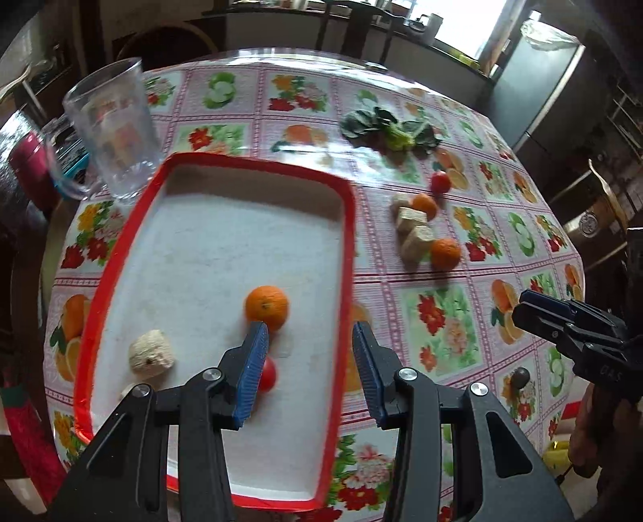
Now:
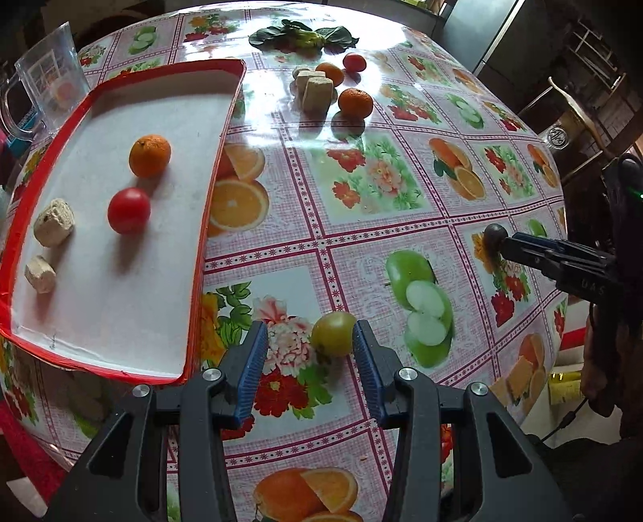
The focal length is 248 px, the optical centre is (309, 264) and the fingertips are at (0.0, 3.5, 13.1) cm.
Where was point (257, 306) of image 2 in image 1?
[359, 449]
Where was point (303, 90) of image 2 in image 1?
[405, 233]
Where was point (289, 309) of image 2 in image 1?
[378, 451]
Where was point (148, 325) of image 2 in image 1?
[274, 464]
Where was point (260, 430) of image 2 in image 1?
[344, 518]
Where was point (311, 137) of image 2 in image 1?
[408, 295]
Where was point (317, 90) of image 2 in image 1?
[422, 246]
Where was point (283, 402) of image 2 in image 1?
[363, 503]
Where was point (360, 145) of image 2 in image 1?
[443, 304]
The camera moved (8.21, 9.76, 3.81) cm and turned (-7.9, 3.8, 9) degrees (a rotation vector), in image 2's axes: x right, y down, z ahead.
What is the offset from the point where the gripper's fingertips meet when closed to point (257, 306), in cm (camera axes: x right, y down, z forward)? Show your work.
Match in image 1: (359, 449)
Lens distortion: too large to triangulate
Depth ≈ 14.4 cm
Right of the camera = (x - centre x) * depth / focal length = (257 - 309) * 14.4 / 248 = -3.0 cm
Down from the camera = (y - centre y) * depth / focal length = (306 - 264) * 14.4 / 248 = 2.4 cm
Offset = (right, down, depth) - fingertips = (-3.0, 2.4, 14.4) - (0.0, 3.5, 13.1) = (-3.0, -1.1, 1.3) cm
Would closing now pinch that exact spot? no
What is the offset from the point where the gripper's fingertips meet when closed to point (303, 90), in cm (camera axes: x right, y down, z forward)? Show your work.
Match in image 1: (405, 233)
Lens distortion: too large to triangulate
Depth ≈ 21.4 cm
Right of the camera ≈ -0.7 cm
Down from the camera ≈ -18.3 cm
Offset = (right, down, depth) - fingertips = (-0.7, -18.3, 21.4) - (0.0, 3.5, 13.1) = (-0.7, -21.8, 8.3) cm
Would closing now pinch that exact spot? no
